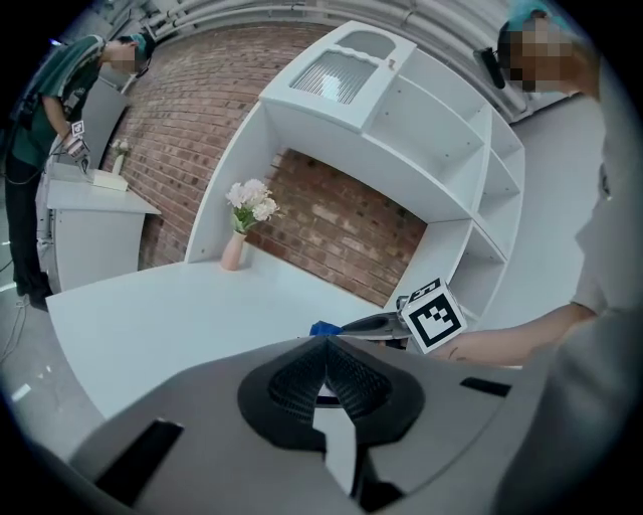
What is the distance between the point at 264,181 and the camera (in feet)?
2.001

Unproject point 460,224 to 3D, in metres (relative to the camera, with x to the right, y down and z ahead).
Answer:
(0.434, -0.113, 0.389)

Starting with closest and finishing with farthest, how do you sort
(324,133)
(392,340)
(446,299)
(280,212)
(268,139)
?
(446,299)
(392,340)
(324,133)
(268,139)
(280,212)

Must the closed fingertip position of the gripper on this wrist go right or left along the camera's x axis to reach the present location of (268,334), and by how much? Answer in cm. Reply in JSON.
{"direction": "left", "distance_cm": 13.0}

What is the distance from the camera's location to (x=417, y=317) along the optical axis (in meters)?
0.165

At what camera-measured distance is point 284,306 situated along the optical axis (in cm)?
44.2

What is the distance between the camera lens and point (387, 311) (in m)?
0.594

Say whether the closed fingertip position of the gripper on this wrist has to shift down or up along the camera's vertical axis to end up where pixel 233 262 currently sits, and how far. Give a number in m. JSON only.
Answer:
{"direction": "up", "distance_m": 0.047}

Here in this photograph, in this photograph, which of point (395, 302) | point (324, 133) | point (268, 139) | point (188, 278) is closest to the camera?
point (188, 278)

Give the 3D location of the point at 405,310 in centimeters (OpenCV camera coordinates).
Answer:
(9.9, 6.3, 17.3)

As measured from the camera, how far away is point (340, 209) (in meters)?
0.637

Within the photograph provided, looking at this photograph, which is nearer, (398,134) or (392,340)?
(392,340)

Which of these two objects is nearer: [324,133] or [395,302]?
[324,133]

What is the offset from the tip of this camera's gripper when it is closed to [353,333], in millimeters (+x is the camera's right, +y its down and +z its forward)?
(37, 66, 122)

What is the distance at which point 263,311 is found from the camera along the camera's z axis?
0.366m

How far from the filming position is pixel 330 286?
1.973 ft

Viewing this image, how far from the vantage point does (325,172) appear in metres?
0.610

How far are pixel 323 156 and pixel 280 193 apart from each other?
241mm

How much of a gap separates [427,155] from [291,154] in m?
0.615

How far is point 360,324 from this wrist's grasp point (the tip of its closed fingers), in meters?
0.169

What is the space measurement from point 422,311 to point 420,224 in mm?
638

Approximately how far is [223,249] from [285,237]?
0.259m

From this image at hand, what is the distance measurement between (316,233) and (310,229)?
3.1 centimetres

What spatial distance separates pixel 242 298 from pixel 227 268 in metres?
0.153

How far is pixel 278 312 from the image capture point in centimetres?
39.5

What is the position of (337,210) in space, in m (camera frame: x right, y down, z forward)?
(0.050, -0.213, 0.638)

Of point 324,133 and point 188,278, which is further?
point 324,133
